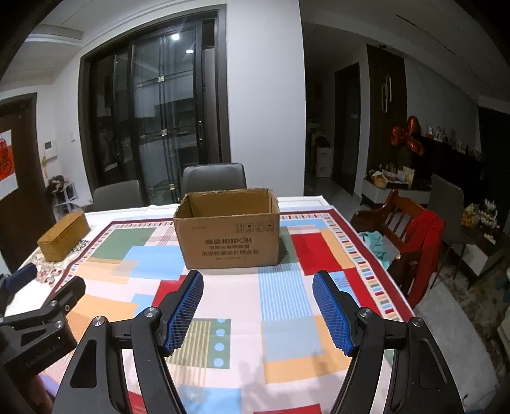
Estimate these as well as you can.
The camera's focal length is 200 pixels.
Operator: which way does the red garment at (424, 235) need to move to get to the box at (222, 229)? left or right?
Robot: left
Operator: Does the box at (222, 229) have a width below 400 millimeters? Write 1 for yes and 0 for no.
Robot: 1
